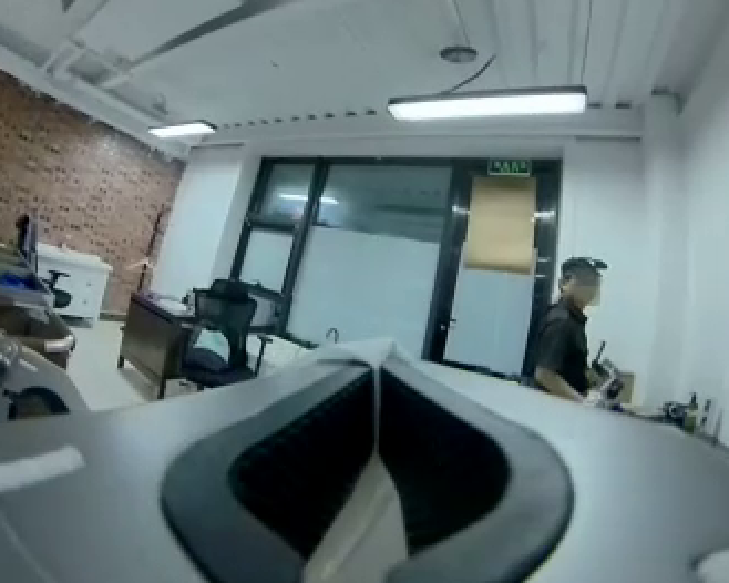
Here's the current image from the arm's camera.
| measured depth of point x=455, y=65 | 1.89 meters |
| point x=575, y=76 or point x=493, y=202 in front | Point x=575, y=76 |
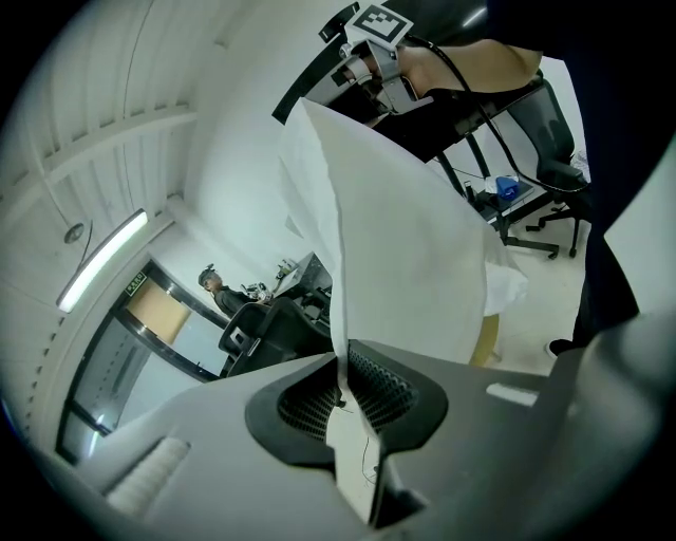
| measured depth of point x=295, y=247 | 1.81 meters |
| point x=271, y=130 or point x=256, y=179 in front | Point x=271, y=130 |
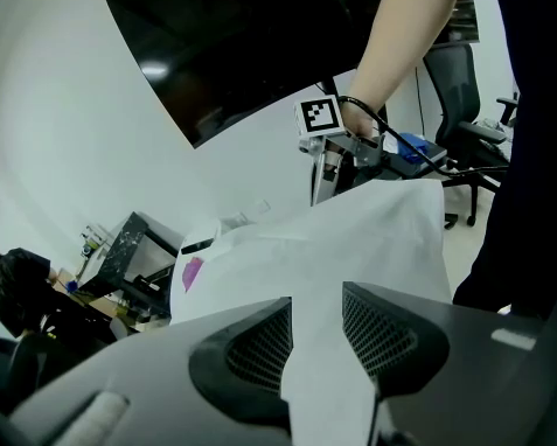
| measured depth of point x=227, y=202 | 1.13 meters |
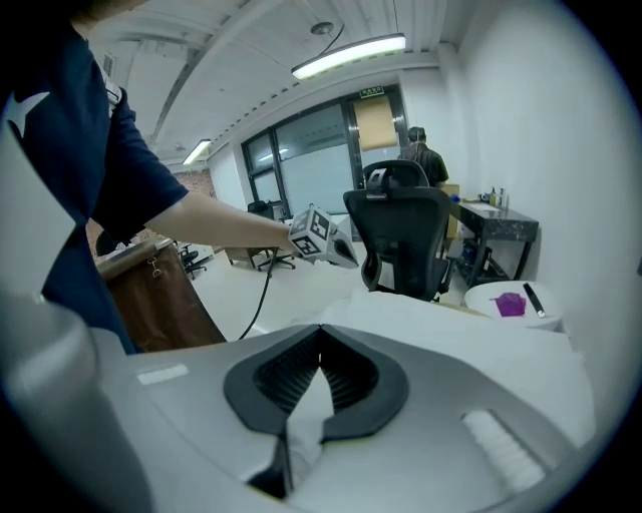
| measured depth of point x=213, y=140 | 2.70 meters |
